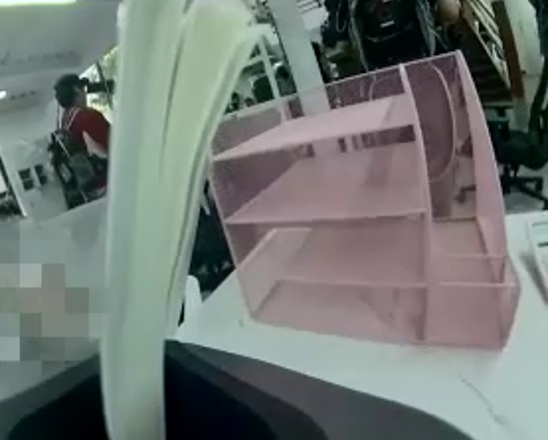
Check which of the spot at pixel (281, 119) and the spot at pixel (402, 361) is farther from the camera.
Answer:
spot at pixel (281, 119)
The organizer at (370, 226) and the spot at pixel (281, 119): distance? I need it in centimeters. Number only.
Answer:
29.3
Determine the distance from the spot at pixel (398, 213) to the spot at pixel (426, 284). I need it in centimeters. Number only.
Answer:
7.9
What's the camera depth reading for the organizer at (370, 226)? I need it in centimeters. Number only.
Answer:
31.6
